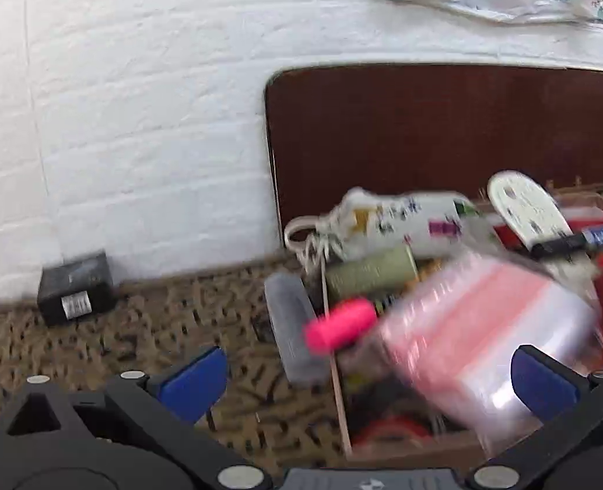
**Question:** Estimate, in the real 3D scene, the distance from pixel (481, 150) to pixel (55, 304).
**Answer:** 61.3 cm

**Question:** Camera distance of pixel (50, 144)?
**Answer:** Somewhere near 42.3 cm.

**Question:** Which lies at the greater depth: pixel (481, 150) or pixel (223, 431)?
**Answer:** Pixel (481, 150) is deeper.

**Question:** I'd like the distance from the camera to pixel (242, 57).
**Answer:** 47.1 cm from the camera.

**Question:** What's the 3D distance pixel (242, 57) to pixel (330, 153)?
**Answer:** It's about 16.1 cm.

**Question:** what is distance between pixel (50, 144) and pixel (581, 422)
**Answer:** That's roughly 50.9 cm.

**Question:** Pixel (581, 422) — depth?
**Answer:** It's 6.6 cm away.

